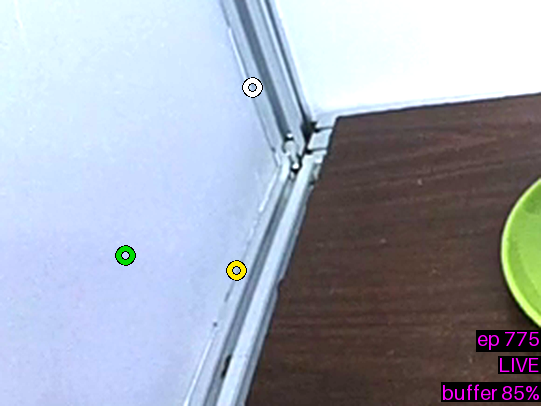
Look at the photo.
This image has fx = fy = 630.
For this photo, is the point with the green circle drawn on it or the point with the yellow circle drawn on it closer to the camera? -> point with the green circle drawn on it
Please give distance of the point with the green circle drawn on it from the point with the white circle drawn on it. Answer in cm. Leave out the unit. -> 21.2
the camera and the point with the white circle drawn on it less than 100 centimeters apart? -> Yes.
